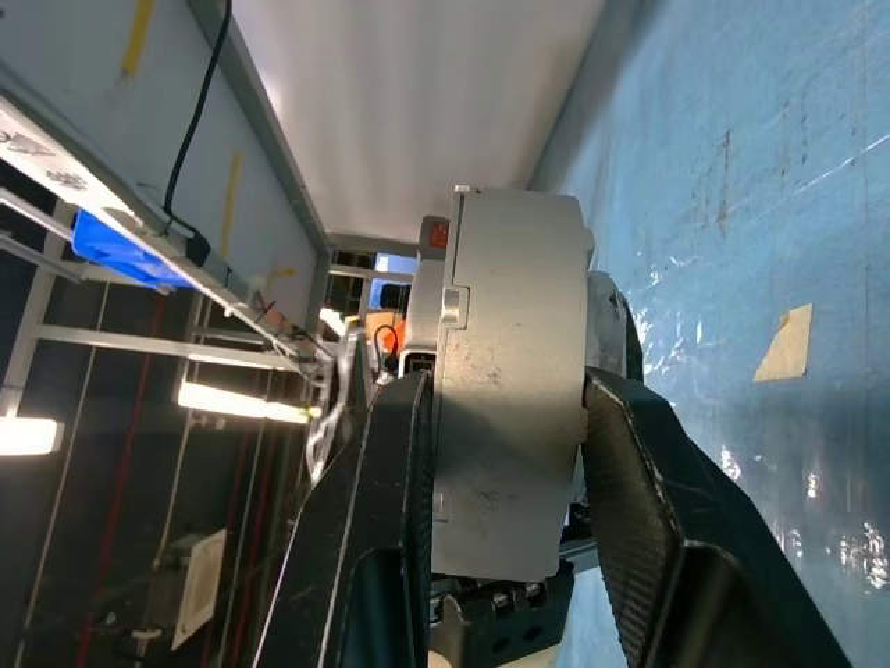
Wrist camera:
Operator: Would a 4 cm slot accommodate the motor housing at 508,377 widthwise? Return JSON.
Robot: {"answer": true}
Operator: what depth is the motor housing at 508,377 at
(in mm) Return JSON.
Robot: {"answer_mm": 90}
